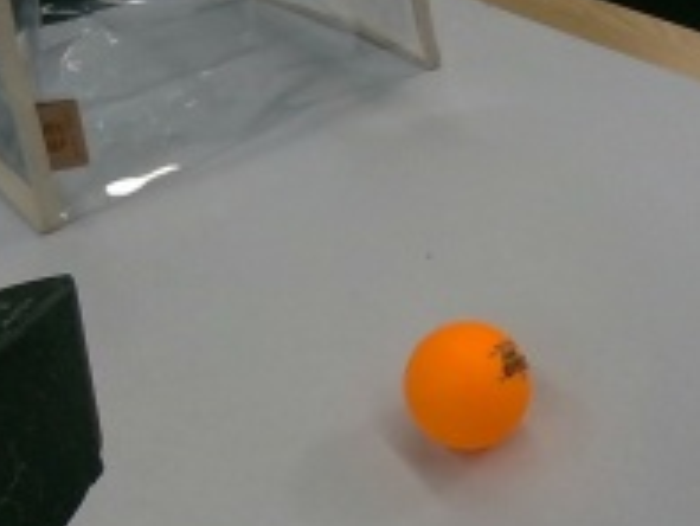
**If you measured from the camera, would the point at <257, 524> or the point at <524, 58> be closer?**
point at <257, 524>

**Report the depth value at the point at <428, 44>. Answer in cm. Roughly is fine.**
47

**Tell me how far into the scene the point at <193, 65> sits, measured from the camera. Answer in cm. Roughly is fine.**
51

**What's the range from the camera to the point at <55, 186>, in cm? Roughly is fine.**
37

